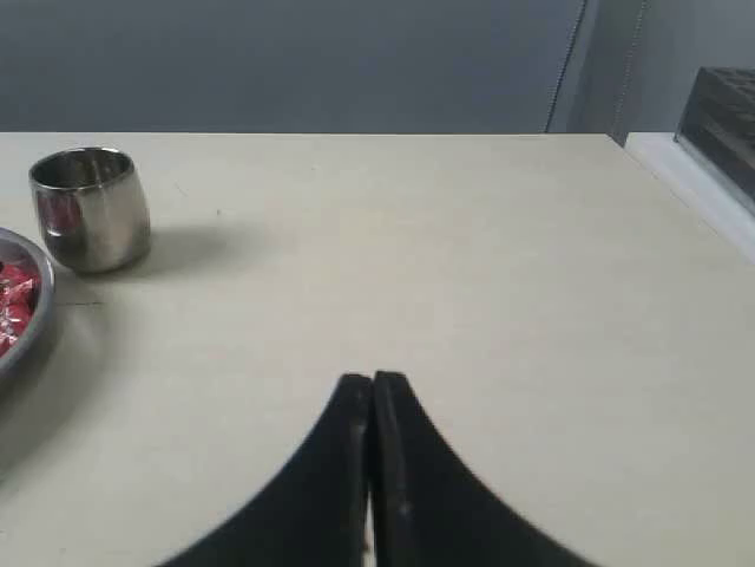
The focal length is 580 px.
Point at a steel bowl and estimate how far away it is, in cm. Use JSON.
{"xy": [35, 320], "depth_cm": 33.1}
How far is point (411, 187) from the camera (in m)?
0.558
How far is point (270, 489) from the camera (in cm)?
7.5
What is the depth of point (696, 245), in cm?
49.6
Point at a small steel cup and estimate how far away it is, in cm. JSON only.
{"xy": [91, 209], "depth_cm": 39.9}
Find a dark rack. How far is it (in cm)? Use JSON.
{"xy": [727, 111], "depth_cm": 58.6}
